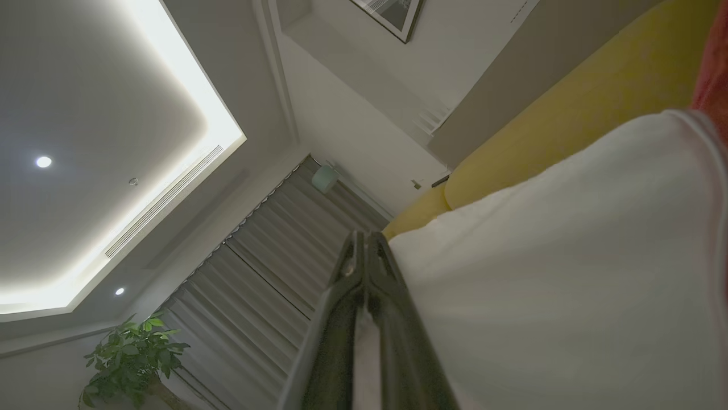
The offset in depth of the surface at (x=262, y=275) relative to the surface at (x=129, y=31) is 1.84 m.
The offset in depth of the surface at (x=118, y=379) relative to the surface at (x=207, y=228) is -1.15 m.
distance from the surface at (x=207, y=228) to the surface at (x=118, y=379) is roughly 1.65 m
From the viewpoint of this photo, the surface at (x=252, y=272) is 3.31 m away.
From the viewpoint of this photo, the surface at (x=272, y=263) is 3.35 m away.
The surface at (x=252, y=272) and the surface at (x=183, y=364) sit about 1.23 m from each other.
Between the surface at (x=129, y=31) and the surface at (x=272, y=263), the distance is 2.47 m.
